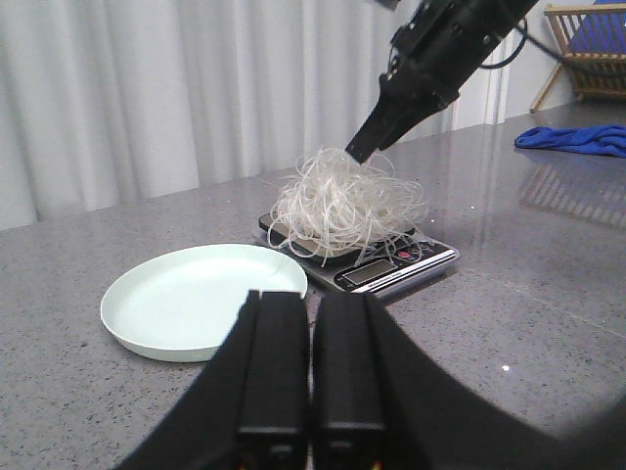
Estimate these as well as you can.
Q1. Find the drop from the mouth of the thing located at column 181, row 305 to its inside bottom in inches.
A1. 0.7 inches

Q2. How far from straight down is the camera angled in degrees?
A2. 66 degrees

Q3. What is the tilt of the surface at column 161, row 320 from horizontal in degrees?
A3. 2 degrees

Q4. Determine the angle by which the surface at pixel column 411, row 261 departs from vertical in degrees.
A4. 86 degrees

